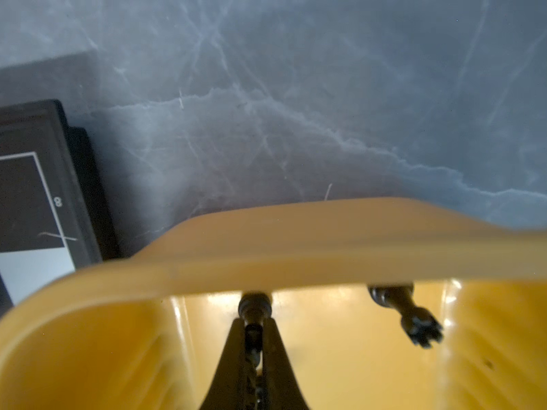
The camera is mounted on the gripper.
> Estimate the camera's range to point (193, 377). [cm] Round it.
12 centimeters
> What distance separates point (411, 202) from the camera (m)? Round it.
0.10 meters
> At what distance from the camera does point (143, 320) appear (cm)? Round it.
10 centimeters
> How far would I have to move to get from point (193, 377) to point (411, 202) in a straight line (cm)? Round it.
13 centimeters
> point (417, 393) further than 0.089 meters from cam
yes
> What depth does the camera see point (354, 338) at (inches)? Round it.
5 inches
